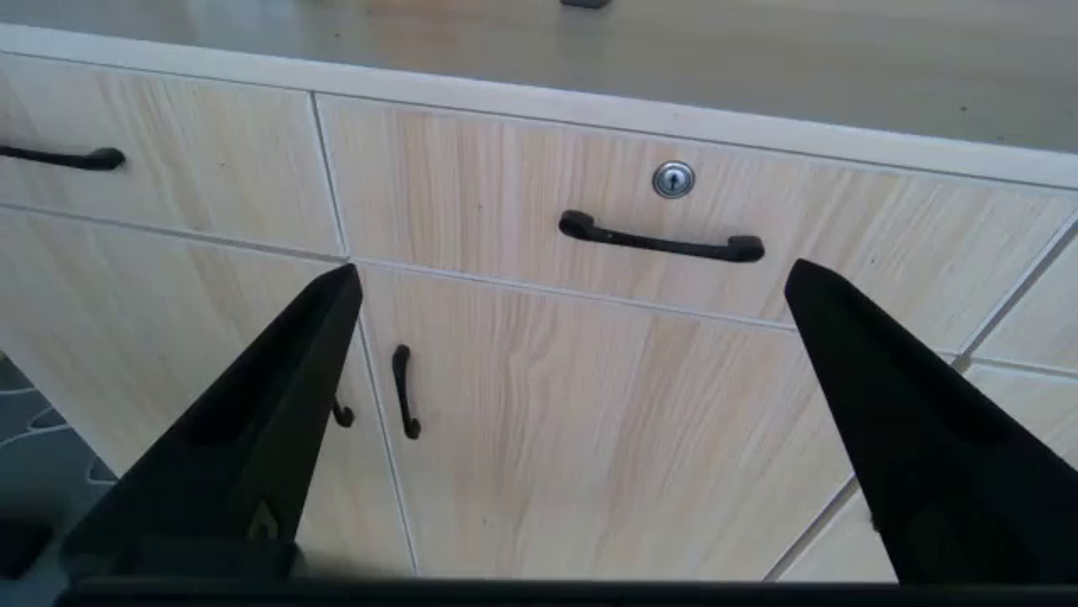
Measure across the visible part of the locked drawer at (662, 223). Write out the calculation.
Real size ≈ 41.3 cm
Opposite edges: (333, 178), (1019, 273)
Size in pixels = √((1019 - 333)² + (273 - 178)²) = 693 px
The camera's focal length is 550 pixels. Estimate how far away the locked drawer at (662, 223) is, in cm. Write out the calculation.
Depth = focal length · real size / size in pixels = 550 · 41.3 / 693 = 32.8 cm
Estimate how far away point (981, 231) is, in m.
0.305
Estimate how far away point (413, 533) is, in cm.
65.8
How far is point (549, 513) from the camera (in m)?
0.580
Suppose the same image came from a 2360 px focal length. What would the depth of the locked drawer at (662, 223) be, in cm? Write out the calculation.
Depth = focal length · real size / size in pixels = 2360 · 41.3 / 693 = 140.6 cm
